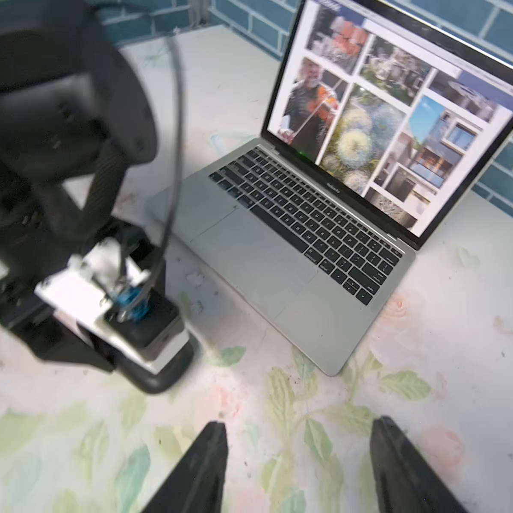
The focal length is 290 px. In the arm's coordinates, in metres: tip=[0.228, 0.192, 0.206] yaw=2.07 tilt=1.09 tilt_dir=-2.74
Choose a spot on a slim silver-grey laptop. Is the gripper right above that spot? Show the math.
Slim silver-grey laptop: pixel (308, 216)
Going straight down, the gripper lands at: (250, 461)
Error right in the image ≈ 0.059 m
Error up in the image ≈ 0.278 m
Image right, in the arm's axes = (cos(yaw), sin(yaw)) = (cos(2.07), sin(2.07)) = (-0.479, 0.878)
Image up, in the arm's axes = (-sin(yaw), cos(yaw)) = (-0.878, -0.479)
Move = error right · image right + error up · image up = 0.059 · (-0.479, 0.878) + 0.278 · (-0.878, -0.479) = (-0.272, -0.081) m
New position = tip + move = (0.228, 0.192) + (-0.272, -0.081) = (-0.044, 0.111) m
Distance to move = √((-0.272)² + (-0.081)²) = 0.284 m
Lined up (within 0.02 m)? 0.284 ≥ 0.02, so no
